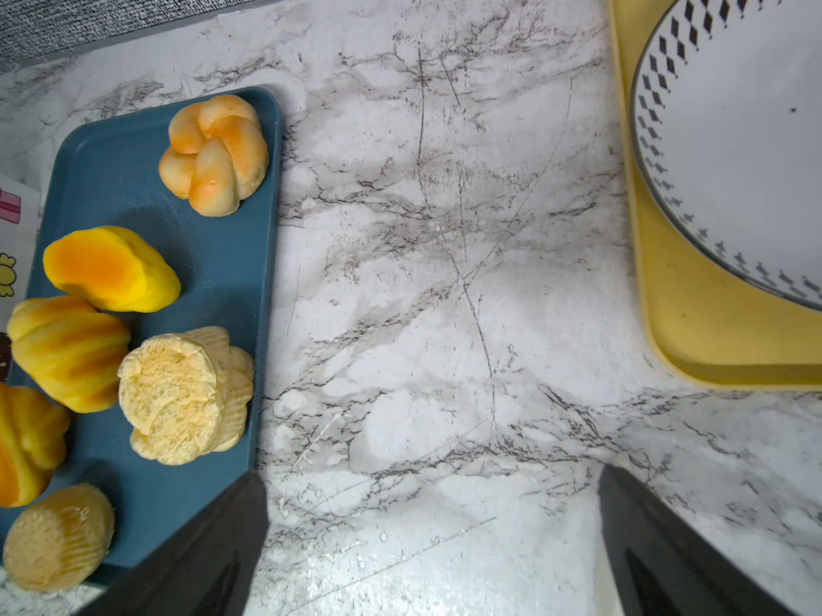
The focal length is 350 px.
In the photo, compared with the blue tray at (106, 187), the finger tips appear lower.
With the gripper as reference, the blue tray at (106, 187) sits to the left.
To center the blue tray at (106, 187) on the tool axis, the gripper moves 0.328 meters left and 0.027 meters up.
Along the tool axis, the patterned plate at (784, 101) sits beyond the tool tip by 0.172 meters.
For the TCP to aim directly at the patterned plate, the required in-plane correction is 0.209 meters right and 0.094 meters up.
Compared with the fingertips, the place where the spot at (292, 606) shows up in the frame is lower.
